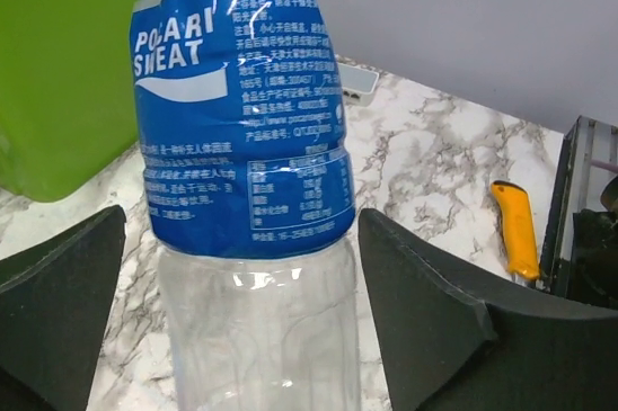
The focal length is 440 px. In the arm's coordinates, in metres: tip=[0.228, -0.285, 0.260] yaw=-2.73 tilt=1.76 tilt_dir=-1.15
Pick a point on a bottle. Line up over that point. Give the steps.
Bottle: pixel (238, 96)
Spot straight below the gripper: (240, 219)
Gap right in the picture ≈ -0.001 m
Gap up in the picture ≈ -0.010 m (measured parallel to the ground, though from here the point appears above the landing spot)
Picture right, in the arm's axes = (cos(yaw), sin(yaw)) = (cos(-2.73), sin(-2.73)) = (-0.916, -0.400)
Picture up, in the arm's axes = (-sin(yaw), cos(yaw)) = (0.400, -0.916)
Move = gap right × picture right + gap up × picture up = -0.001 × (-0.916, -0.400) + (-0.010) × (0.400, -0.916) = (-0.003, 0.010) m
New position = tip + move = (0.228, -0.285) + (-0.003, 0.010) = (0.225, -0.275) m
Distance to move = √((-0.003)² + 0.010²) = 0.010 m
Lined up to begin with (within 0.02 m)? 0.010 < 0.02, so yes
